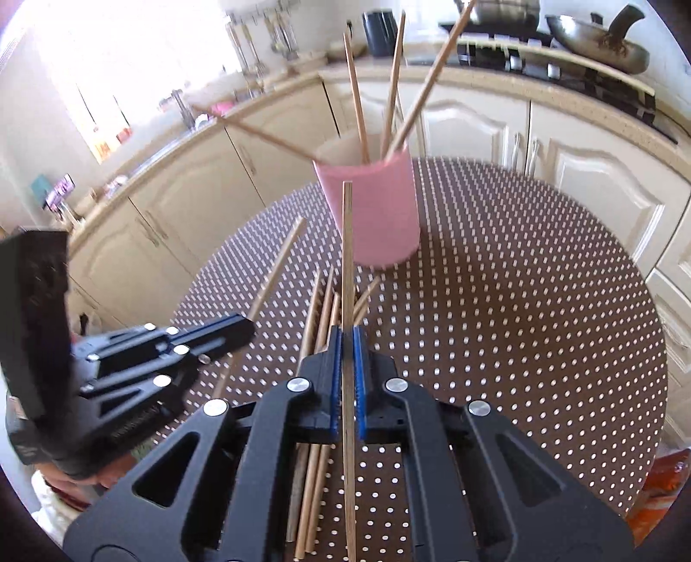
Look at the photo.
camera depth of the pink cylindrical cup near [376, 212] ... 8in.
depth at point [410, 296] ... 9in.
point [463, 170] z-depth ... 13in.
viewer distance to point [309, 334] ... 9in.
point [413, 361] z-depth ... 8in.
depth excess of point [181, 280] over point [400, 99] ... 12in.
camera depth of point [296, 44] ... 45in.
